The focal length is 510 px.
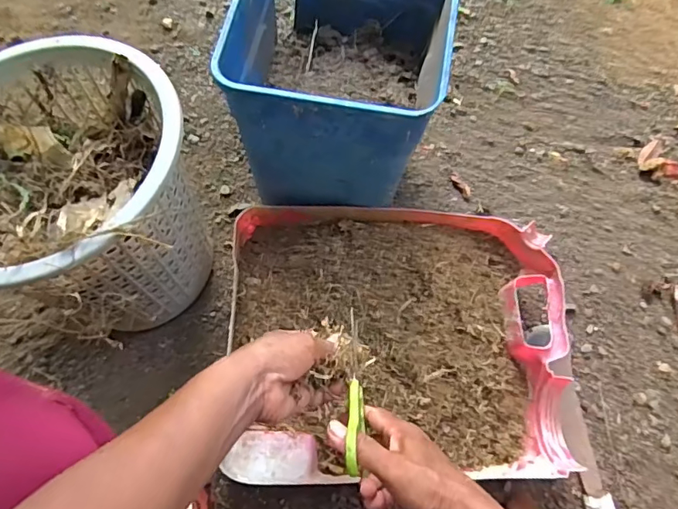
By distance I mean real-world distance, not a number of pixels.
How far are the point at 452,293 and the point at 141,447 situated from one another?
0.450 meters

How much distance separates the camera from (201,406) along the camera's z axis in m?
0.356

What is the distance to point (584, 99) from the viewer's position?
97.0cm

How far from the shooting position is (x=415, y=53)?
0.728 metres

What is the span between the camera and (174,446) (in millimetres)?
323

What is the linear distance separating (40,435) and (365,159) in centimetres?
41.9

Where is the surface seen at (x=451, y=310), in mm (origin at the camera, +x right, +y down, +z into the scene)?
(145, 73, 657)

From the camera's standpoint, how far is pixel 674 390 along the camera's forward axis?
0.728 meters

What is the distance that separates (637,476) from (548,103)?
0.645m

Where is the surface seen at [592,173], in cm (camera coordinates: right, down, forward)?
(43.8, -13.9, 88.8)

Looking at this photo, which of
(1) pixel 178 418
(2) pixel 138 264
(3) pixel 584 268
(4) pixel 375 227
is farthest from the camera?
(3) pixel 584 268

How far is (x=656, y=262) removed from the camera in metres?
0.812

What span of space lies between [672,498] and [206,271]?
0.698 meters

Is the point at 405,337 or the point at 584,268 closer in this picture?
the point at 405,337

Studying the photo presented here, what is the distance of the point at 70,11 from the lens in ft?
3.513

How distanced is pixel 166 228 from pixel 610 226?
0.695 meters

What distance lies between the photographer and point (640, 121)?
3.115ft

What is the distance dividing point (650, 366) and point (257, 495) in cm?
58.3

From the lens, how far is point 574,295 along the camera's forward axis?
769 mm

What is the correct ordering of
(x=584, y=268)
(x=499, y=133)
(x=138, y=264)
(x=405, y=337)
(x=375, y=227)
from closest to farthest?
(x=138, y=264) → (x=405, y=337) → (x=375, y=227) → (x=584, y=268) → (x=499, y=133)

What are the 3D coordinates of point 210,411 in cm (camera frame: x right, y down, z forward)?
(-9.1, 11.2, 35.6)

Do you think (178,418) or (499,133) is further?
(499,133)

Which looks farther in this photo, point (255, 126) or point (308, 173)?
point (308, 173)
